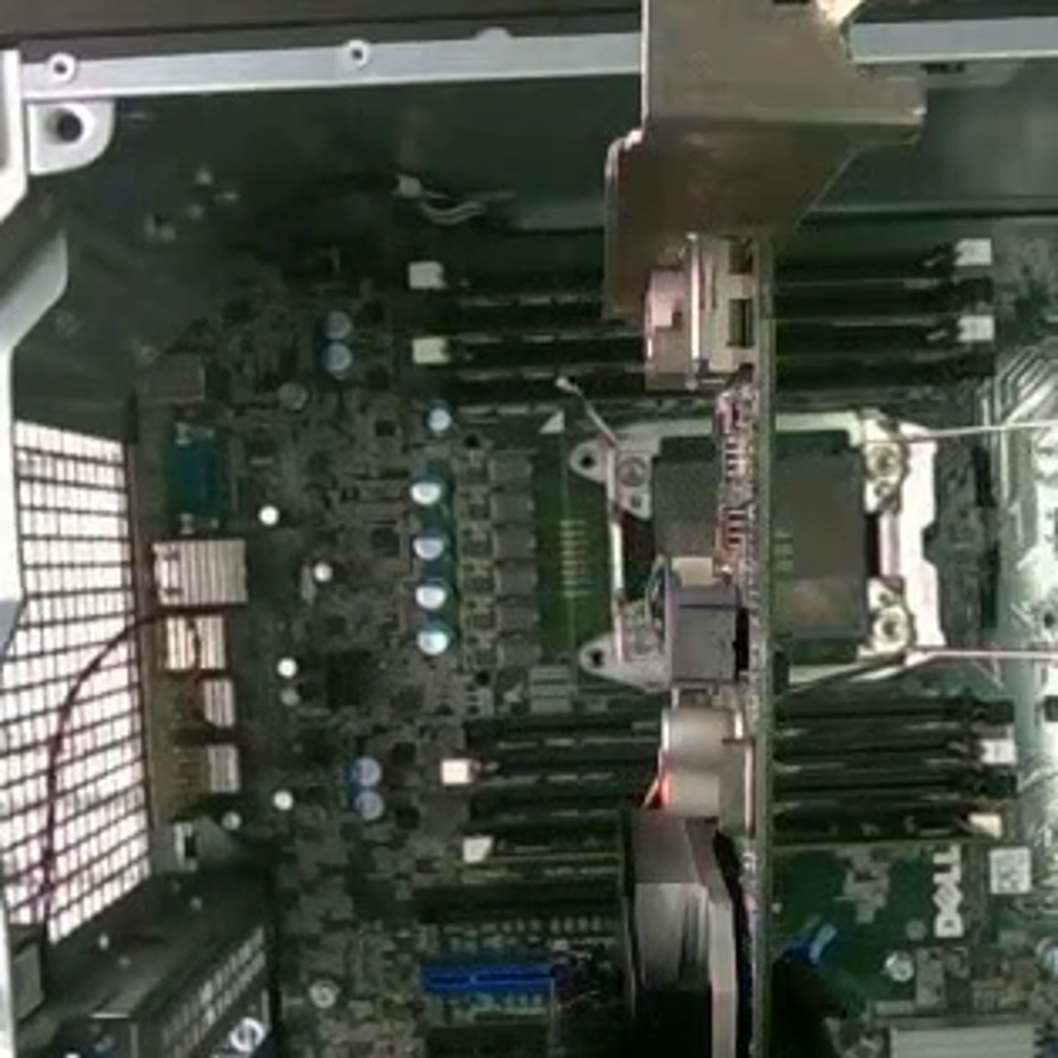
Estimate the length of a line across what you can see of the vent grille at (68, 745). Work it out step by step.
Real size ≈ 11.0 cm
Edge pixels: (48, 429), (80, 922)
Apparent size = √((80 - 48)² + (922 - 429)²) = 494 px
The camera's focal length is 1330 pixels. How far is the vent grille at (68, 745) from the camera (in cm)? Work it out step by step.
Distance = focal length × real size / apparent size = 1330 × 11.0 / 494 = 29.6 cm
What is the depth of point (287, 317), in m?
0.371
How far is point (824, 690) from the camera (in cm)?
37.3
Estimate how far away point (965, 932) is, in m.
0.378
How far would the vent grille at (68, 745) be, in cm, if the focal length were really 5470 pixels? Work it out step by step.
Distance = focal length × real size / apparent size = 5470 × 11.0 / 494 = 121.8 cm
